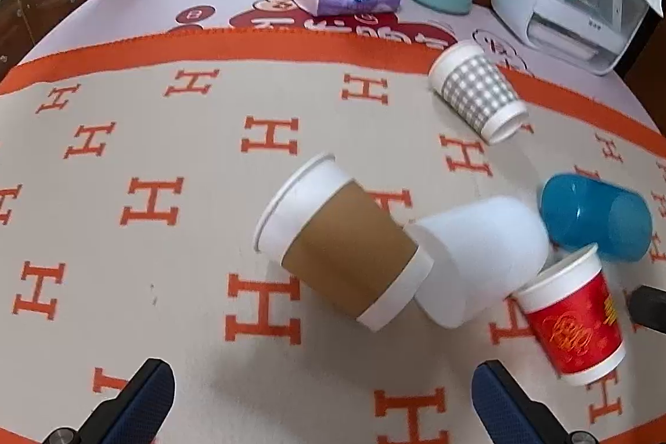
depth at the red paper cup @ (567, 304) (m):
0.176
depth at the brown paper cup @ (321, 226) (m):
0.172
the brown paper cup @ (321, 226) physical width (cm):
5.5
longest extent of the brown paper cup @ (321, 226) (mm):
84
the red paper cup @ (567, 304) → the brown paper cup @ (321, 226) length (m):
0.154
